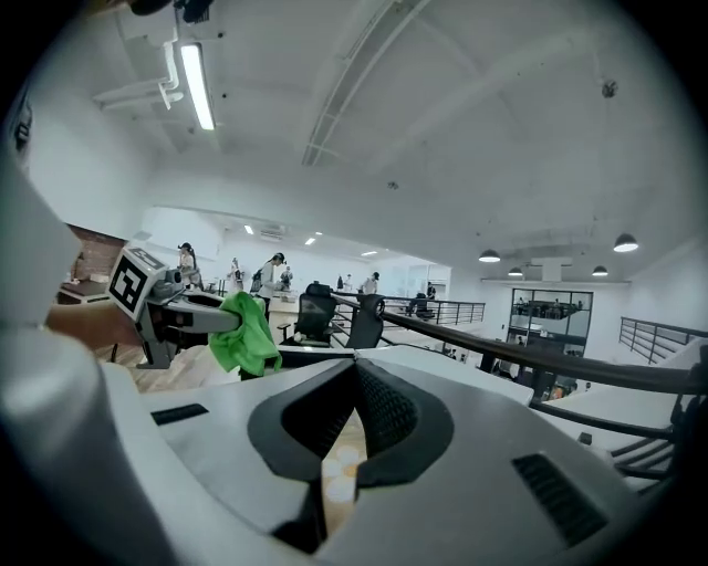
Q: what is distance of the surface at (322, 187) to the camera
Measure in feet. A rough figure will do. Tell me briefly.
A: Measured from the camera, the surface at (322, 187) is 10 ft away.
Q: How far does the surface at (459, 313) lie from the point of view of this shot? Measure in feet. A rough figure will do. Tell me briefly.
A: In this image, the depth of the surface at (459, 313) is roughly 19 ft.
Q: Guess how far the surface at (212, 190) is from the lens. Measure in feet. A rough figure will do. Tell me briefly.
A: The distance from the camera to the surface at (212, 190) is 8 ft.
Q: Checking: how far is the cloth at (246, 331) from the surface at (336, 179)? Measure in feet. A rough figure will do. Tell me briefly.
A: The straight-line distance between the cloth at (246, 331) and the surface at (336, 179) is 12 ft.
